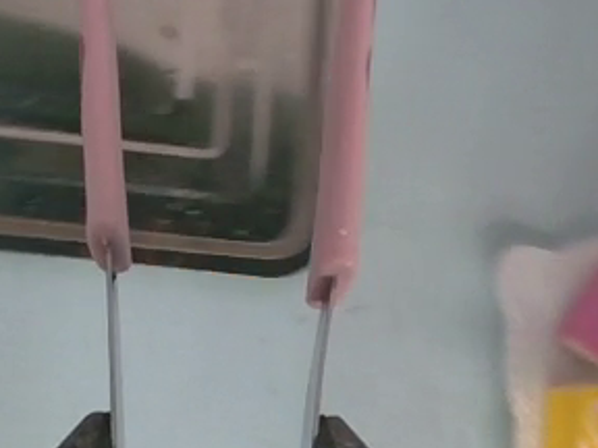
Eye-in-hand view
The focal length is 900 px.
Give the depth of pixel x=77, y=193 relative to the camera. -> 47.5 centimeters.
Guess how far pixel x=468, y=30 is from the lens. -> 54.2 centimeters.
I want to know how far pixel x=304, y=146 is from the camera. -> 50.7 centimeters.
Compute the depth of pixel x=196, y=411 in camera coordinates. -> 47.1 centimeters.
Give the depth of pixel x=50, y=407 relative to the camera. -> 45.4 centimeters.
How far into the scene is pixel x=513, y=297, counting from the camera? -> 50.7 centimeters.
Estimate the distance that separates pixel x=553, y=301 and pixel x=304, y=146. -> 16.5 centimeters.
